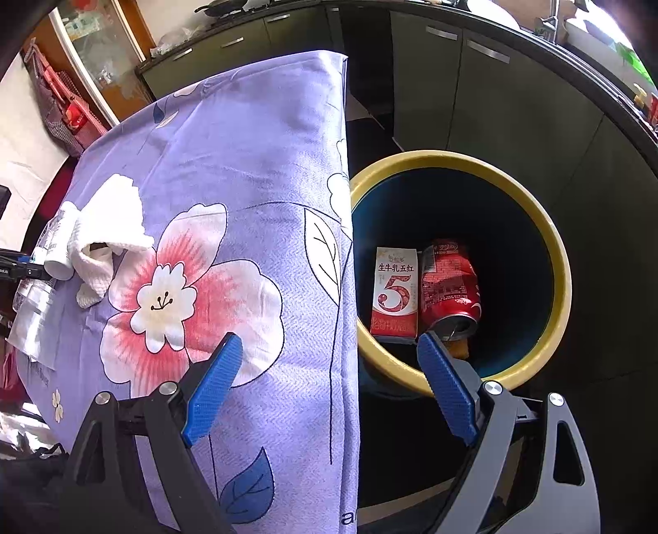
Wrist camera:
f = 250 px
What's the camera depth reading for the red-white milk carton near (394, 296), in centimetres? -> 28.0 cm
From where this photo was taken, how far away is the crushed red can near (450, 287), in centimetres? -> 24.5 cm
Check if the spot at pixel (265, 61) is closer to camera than the spot at pixel (177, 372). -> no
How far is the spot at pixel (286, 295) from where the picture was taken, in centimetres? -> 13.9 cm
What's the distance between the spot at pixel (386, 359) and the spot at pixel (265, 326), in centimetres? -> 7.9 cm
Is the spot at pixel (386, 359) located more distant from the camera compared to the spot at pixel (265, 326)? -> yes
Is the spot at pixel (280, 299) nearer to the camera than the spot at pixel (380, 58), or the other way round? -> the spot at pixel (280, 299)
